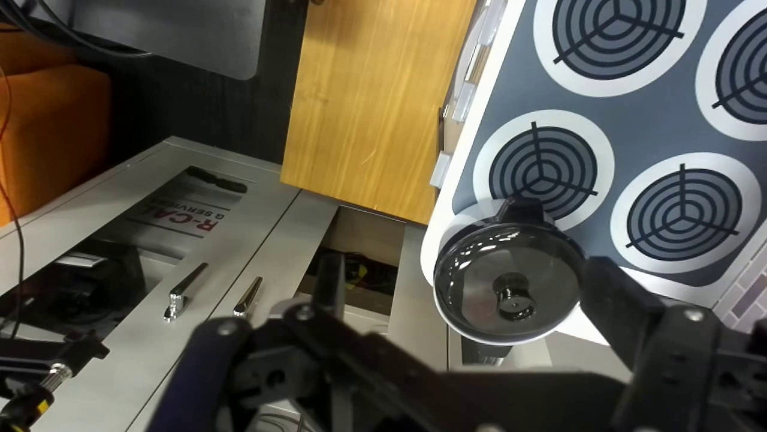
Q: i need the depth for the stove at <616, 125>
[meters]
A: 0.356 m
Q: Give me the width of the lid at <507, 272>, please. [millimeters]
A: 120 mm
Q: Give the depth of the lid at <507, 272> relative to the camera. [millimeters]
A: 337 mm
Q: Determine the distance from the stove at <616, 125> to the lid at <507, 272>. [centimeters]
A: 15.1 cm
